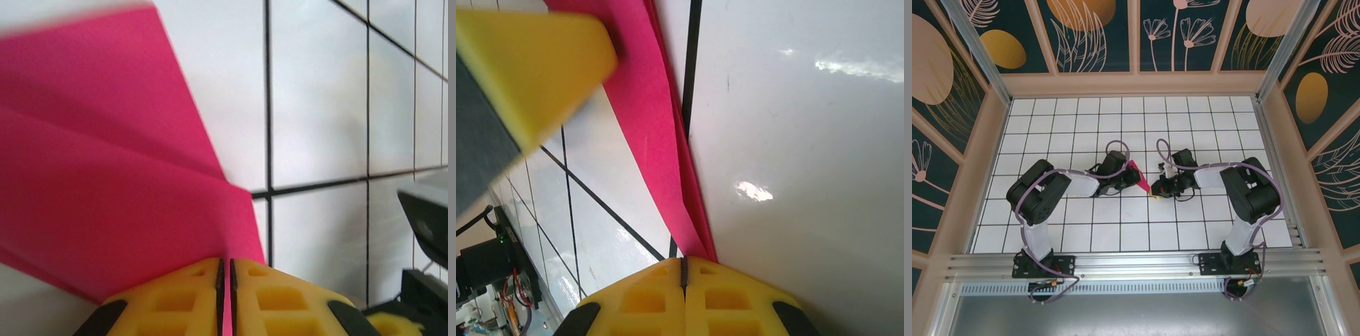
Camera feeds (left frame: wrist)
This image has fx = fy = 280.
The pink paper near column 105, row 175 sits 6 cm from the camera.
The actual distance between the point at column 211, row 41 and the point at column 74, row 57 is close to 5 cm.
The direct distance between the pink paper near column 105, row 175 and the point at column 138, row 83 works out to 3 cm.
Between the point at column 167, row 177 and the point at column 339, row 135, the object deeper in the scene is the point at column 339, row 135.
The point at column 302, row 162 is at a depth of 13 cm.
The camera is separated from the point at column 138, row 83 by 8 cm.
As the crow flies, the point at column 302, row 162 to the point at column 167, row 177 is 8 cm.
